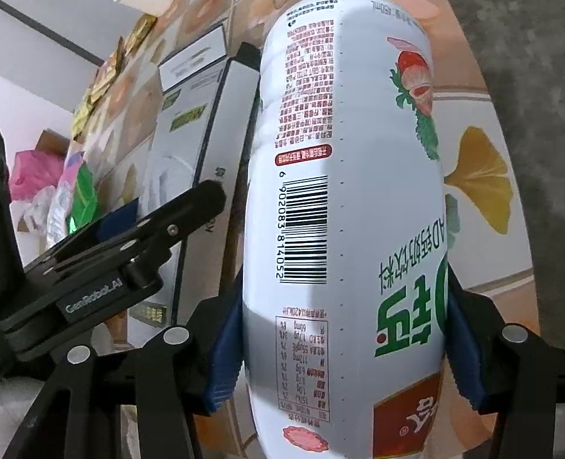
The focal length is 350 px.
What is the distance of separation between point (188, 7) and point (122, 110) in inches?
6.66

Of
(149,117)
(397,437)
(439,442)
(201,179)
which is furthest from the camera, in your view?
(149,117)

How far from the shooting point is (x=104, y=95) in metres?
0.557

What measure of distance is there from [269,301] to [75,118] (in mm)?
698

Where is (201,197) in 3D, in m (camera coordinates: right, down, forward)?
(-0.038, -0.014, 0.165)

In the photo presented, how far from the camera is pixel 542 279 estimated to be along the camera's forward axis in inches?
17.68

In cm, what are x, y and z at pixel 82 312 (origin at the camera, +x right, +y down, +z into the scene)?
(-7.9, 3.4, 11.9)

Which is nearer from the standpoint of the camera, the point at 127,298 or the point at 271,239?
the point at 271,239

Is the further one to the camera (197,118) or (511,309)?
(197,118)

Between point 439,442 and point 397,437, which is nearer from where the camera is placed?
point 397,437

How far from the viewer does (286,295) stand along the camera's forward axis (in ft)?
0.284

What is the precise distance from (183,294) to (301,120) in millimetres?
142

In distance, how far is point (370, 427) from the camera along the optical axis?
79 mm

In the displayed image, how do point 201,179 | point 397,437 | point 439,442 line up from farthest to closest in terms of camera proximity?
1. point 201,179
2. point 439,442
3. point 397,437

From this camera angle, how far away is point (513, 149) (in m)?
0.511

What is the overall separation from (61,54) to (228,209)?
1.453 metres

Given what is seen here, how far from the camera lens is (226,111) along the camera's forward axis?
7.64 inches

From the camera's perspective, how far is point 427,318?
0.084 m

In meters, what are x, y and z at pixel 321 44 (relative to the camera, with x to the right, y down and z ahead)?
(0.009, -0.050, 0.087)

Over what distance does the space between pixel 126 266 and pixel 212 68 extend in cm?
13.7

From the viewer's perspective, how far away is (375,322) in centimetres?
8.0

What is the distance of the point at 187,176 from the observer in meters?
0.190

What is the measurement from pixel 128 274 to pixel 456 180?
0.486 ft
